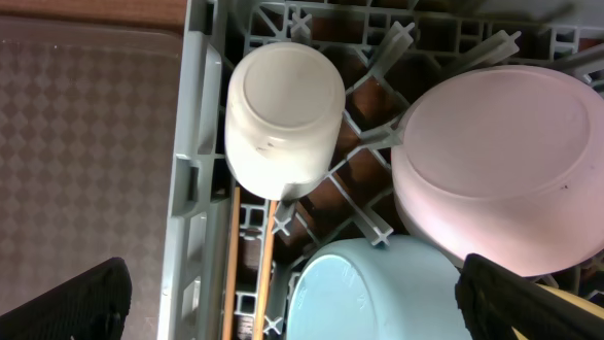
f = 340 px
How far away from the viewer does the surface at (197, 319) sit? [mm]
Its depth is about 210 millimetres.

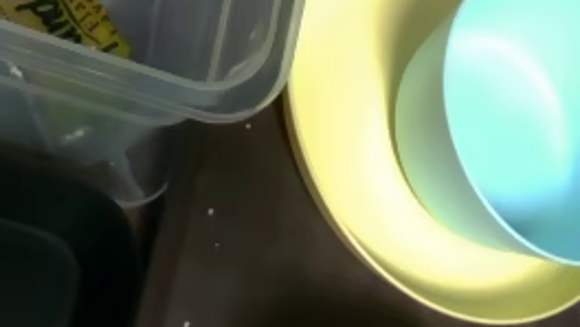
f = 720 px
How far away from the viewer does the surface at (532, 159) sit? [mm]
Its depth is about 340 millimetres.

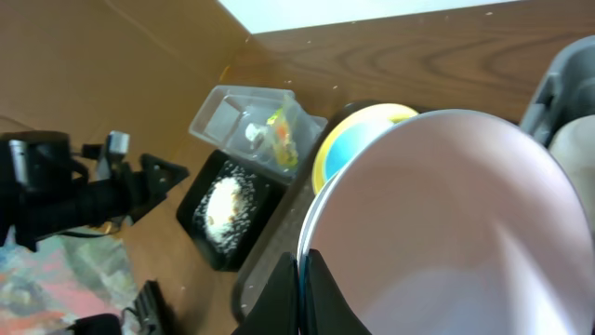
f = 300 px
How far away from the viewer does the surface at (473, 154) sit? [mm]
Its depth is about 128 millimetres.

